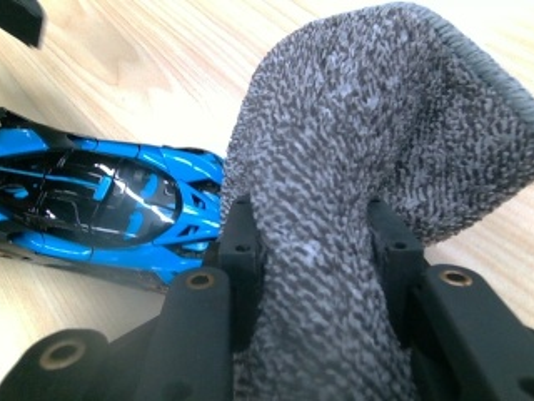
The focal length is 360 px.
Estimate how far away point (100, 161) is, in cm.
16.7
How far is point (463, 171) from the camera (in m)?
0.101
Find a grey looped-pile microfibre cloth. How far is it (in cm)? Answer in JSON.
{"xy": [384, 114], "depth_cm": 9.4}
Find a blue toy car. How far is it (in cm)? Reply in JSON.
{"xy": [69, 201], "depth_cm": 15.5}
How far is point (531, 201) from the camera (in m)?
0.176
